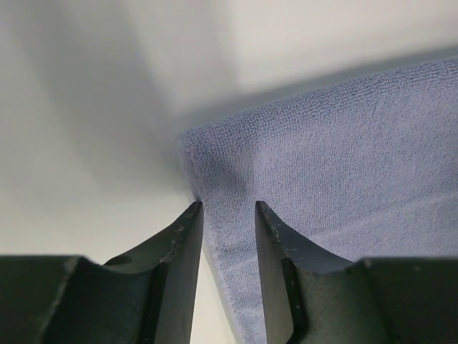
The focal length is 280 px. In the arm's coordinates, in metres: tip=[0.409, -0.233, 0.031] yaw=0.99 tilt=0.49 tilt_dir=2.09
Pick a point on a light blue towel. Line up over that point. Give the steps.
Light blue towel: at (352, 159)
Going straight down, the gripper lands at: (226, 193)
Offset right in the image ≈ 0.077 m
Offset up in the image ≈ 0.014 m
Image right, in the arm's axes = (cos(yaw), sin(yaw)) = (cos(0.99), sin(0.99)) = (0.549, 0.836)
Image up, in the arm's axes = (-sin(yaw), cos(yaw)) = (-0.836, 0.549)
Move = offset right · image right + offset up · image up = 0.077 · (0.549, 0.836) + 0.014 · (-0.836, 0.549) = (0.031, 0.072) m
Goal = tip + move = (0.409, -0.233) + (0.031, 0.072) = (0.440, -0.161) m
Length of the move = √(0.031² + 0.072²) = 0.078 m
Lined up already (within 0.02 m)? 0.078 ≥ 0.02, so no
